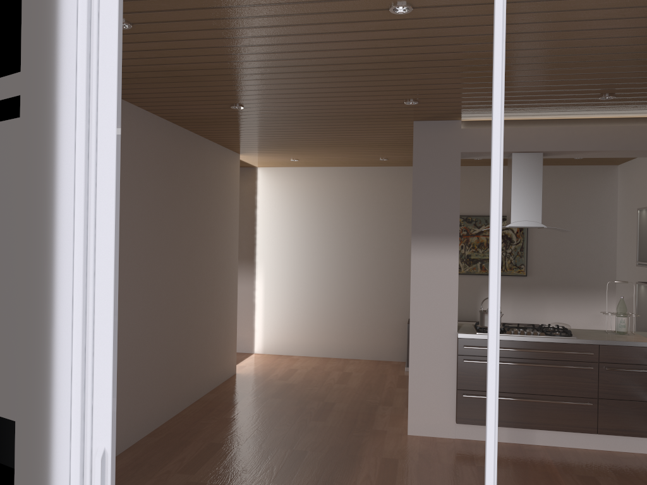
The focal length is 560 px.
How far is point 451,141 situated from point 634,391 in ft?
8.11

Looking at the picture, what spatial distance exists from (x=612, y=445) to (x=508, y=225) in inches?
77.1

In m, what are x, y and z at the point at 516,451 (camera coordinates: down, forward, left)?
(1.67, 4.49, -1.55)

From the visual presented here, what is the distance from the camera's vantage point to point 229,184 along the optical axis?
6.54 meters

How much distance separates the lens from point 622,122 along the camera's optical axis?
454 centimetres

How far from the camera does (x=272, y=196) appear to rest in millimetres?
8079

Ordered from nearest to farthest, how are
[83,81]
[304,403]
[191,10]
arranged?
[83,81] < [191,10] < [304,403]

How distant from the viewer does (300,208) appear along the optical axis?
8002 millimetres

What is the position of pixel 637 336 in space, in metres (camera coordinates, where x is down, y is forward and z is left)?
(0.79, 4.70, -2.63)

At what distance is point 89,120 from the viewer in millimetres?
1591

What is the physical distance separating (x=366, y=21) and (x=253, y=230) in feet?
18.7

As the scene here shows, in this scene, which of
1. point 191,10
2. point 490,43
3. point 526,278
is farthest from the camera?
point 526,278

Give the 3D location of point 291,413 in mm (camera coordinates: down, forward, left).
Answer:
(1636, 5365, 305)

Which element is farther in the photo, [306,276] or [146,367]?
[306,276]

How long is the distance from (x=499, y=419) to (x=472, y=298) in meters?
3.10

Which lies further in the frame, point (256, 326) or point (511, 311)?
point (256, 326)

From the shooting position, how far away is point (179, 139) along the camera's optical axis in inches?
206

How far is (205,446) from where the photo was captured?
4464 mm

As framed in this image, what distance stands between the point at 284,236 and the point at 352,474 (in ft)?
14.7

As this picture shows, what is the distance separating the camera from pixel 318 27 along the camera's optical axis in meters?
2.73

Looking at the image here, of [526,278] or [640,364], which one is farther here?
[526,278]

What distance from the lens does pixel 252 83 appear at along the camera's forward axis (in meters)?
3.72

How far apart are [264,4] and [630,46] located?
1.91 m
